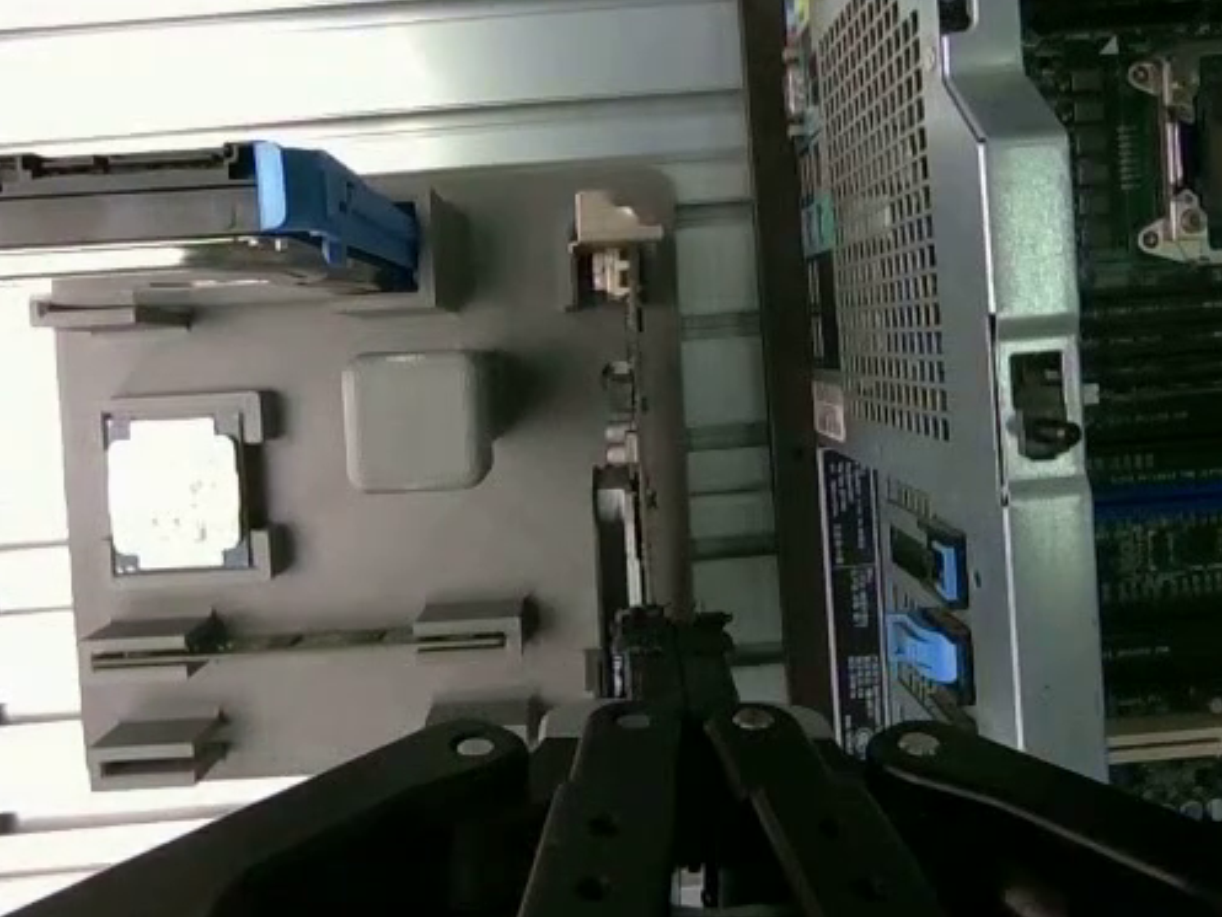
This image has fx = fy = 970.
**Question:** Is the square silver processor chip's width bigger than 9.9 cm?
Options: No | Yes
**Answer:** No

